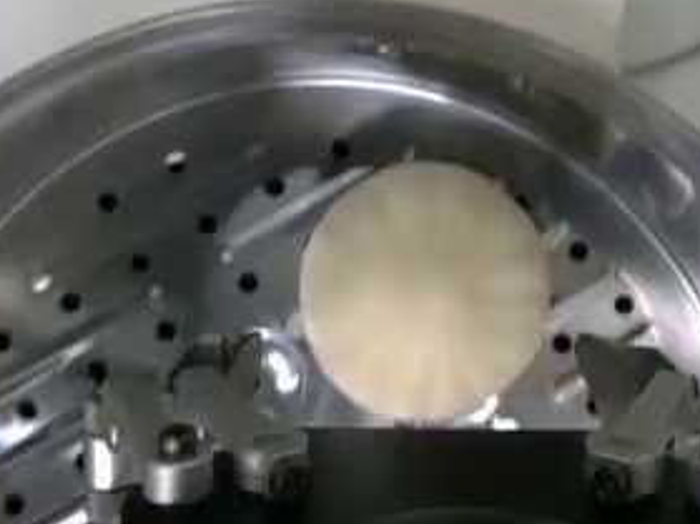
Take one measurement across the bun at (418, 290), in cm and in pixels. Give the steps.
Physical size: about 7.2 cm
Opposite edges: (299, 290), (550, 290)
Size in the image = 550 - 299 = 251 px
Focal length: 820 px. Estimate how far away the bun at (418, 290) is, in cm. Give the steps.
Distance = focal length * physical size / size in the image = 820 * 7.2 / 251 = 23.5 cm
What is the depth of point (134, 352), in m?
0.259
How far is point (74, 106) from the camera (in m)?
0.207
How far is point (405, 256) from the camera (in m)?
0.223
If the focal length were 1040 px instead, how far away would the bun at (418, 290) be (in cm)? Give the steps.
Distance = focal length * physical size / size in the image = 1040 * 7.2 / 251 = 29.8 cm
